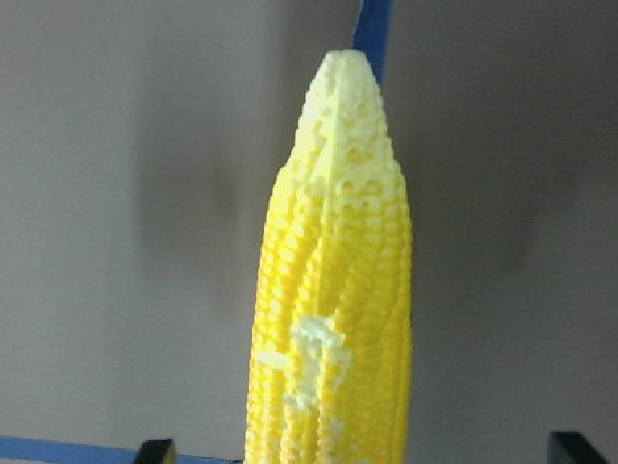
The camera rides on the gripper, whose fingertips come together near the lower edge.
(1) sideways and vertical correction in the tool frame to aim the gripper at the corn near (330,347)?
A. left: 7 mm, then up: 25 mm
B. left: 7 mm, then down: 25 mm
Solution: A
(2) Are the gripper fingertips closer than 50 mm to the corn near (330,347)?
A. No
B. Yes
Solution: B
